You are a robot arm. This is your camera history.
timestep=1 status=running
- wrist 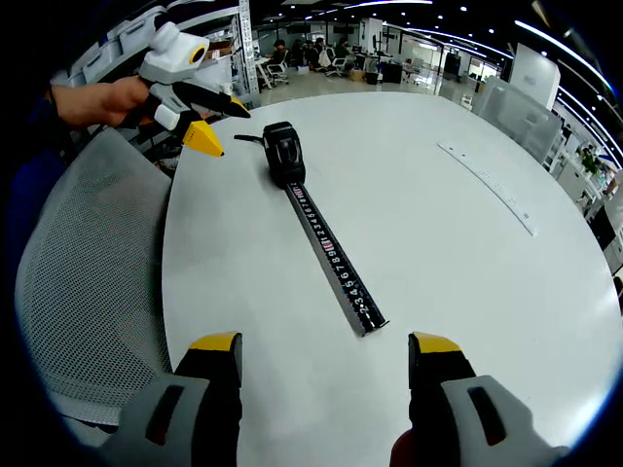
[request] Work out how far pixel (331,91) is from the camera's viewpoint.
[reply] About 116.1in from the camera.
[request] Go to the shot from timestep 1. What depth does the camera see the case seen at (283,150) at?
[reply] The camera is 10.4in from the case seen at (283,150).
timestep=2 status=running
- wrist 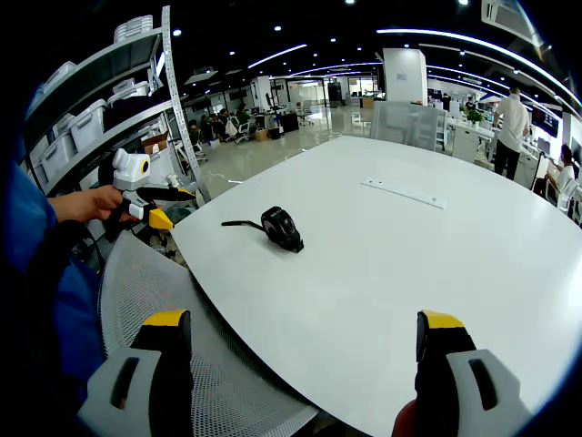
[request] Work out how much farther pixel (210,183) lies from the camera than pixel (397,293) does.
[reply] Just about 106.1in.
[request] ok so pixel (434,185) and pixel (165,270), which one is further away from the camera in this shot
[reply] Pixel (434,185) is the farther one.
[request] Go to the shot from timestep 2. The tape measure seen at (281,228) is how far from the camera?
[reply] Depth: 16.4in.
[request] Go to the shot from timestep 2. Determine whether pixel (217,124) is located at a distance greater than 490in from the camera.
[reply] nope
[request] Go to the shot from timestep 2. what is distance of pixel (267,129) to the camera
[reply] Close to 179.5in.
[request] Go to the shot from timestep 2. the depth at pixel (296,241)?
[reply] Maybe 16.9in.
